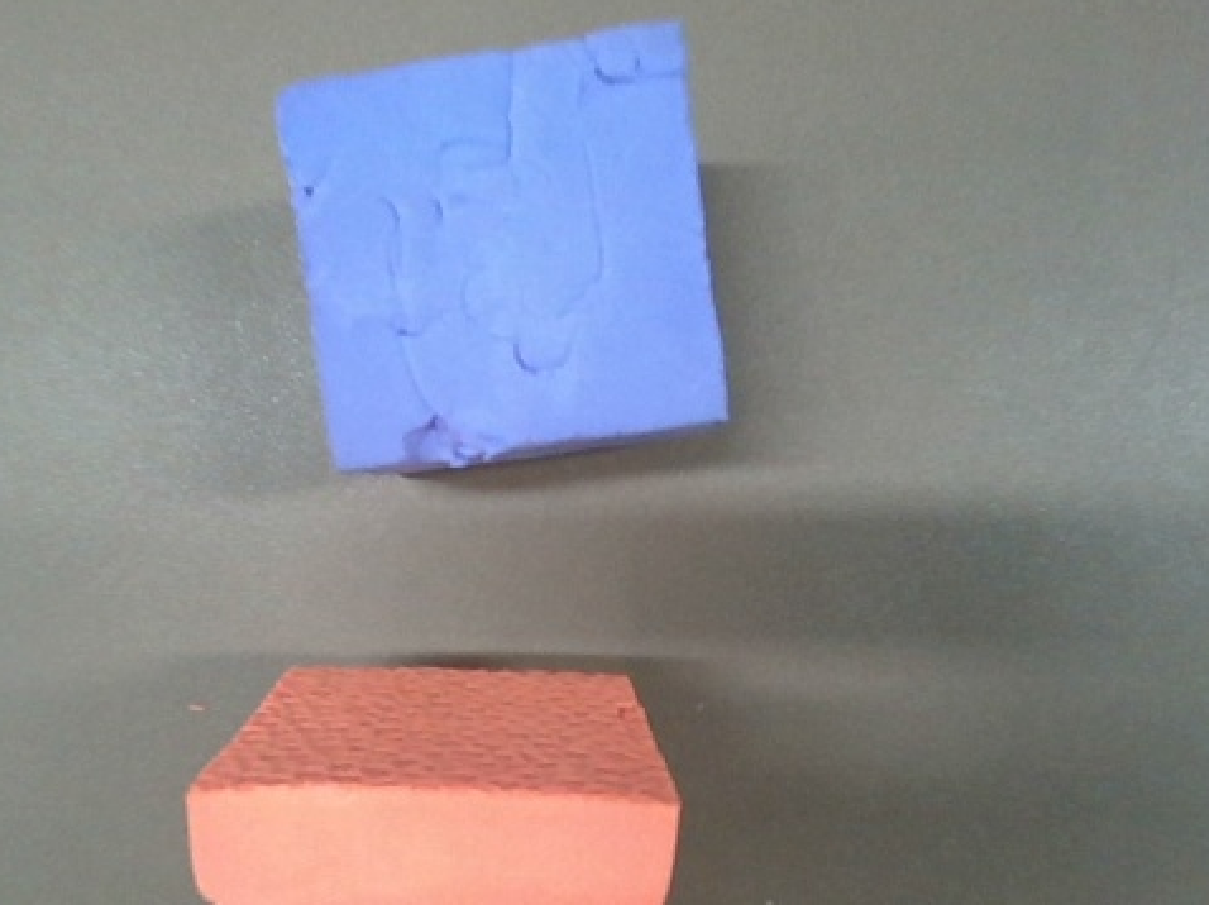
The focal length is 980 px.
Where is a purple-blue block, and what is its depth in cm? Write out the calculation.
Location: (499, 221)
Opposite edges: (476, 54), (542, 453)
Apparent size = sqrt((542 - 476)^2 + (453 - 54)^2) = 404 px
Real size: about 5.9 cm
Distance = focal length * real size / apparent size = 980 * 5.9 / 404 = 14.3 cm
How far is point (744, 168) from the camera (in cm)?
19.9
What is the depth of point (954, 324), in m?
0.20
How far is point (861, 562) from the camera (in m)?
0.21
